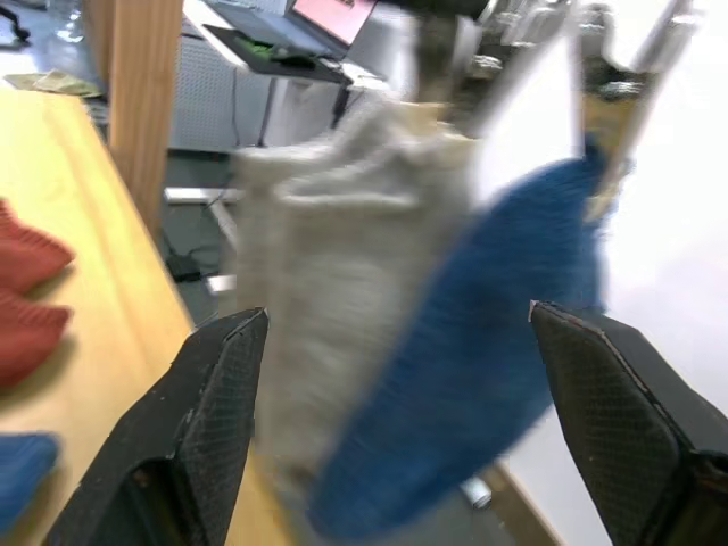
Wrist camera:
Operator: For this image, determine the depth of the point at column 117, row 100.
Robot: 38.5 centimetres
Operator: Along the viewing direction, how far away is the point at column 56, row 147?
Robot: 37.8 centimetres
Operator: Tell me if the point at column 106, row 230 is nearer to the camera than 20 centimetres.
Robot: Nope
